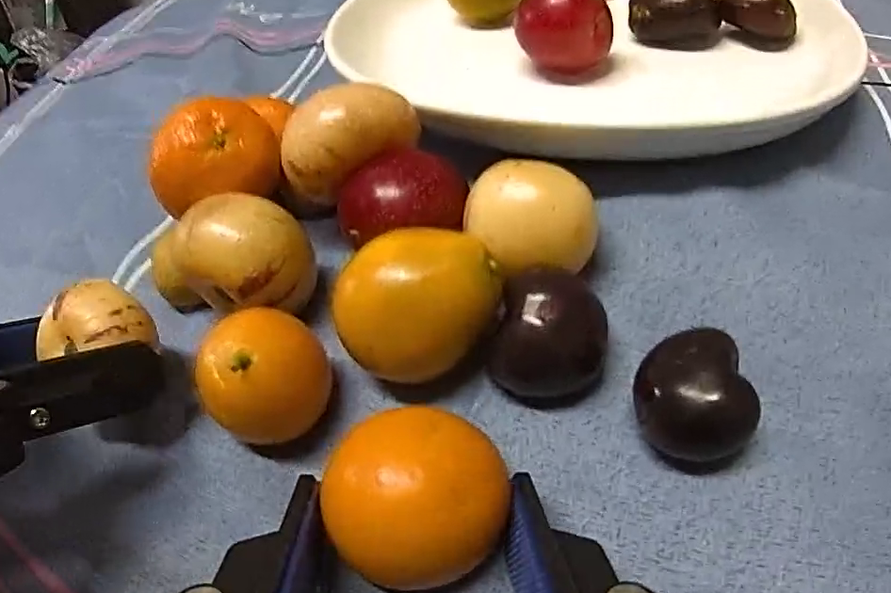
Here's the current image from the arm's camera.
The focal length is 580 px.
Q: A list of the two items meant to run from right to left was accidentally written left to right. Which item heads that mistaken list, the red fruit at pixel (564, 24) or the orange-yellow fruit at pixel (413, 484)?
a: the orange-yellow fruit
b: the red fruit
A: a
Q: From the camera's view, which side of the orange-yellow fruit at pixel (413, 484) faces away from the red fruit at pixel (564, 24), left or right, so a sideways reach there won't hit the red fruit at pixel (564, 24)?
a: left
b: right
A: a
